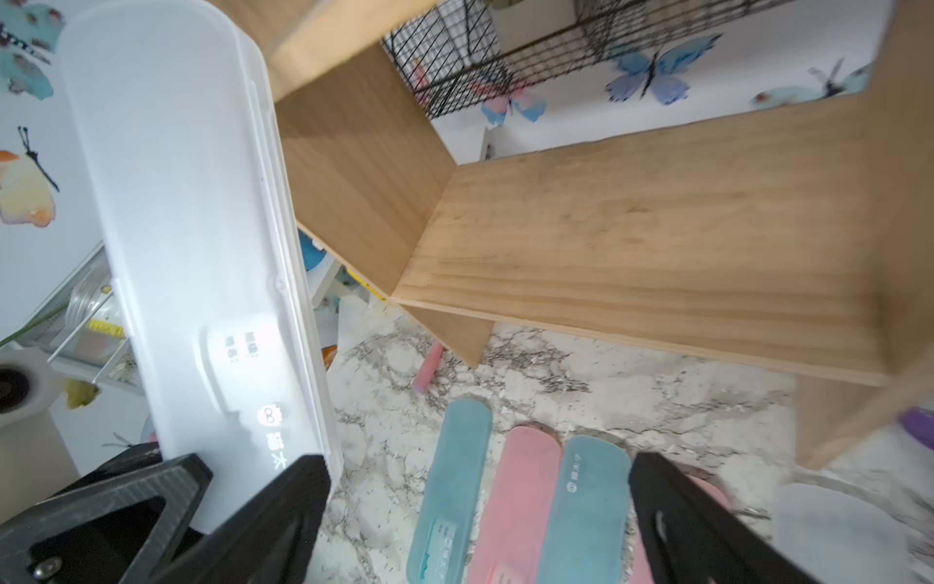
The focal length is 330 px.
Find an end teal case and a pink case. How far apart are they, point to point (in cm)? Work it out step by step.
End teal case: pixel (452, 485), depth ~ 45.2 cm
Pink case: pixel (513, 521), depth ~ 39.5 cm
Difference across the image ~ 7.7 cm
Depth difference = 45.2 - 39.5 = 5.7 cm
Distance = sqrt(difference across the image**2 + depth difference**2) = sqrt(7.7**2 + 5.7**2) = 9.6 cm
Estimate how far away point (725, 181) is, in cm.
25.3
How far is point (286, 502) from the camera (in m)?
0.079
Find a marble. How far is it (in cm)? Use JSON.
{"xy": [708, 412], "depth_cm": 35.6}
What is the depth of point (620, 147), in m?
0.323
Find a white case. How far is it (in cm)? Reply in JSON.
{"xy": [163, 71], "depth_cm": 13.1}
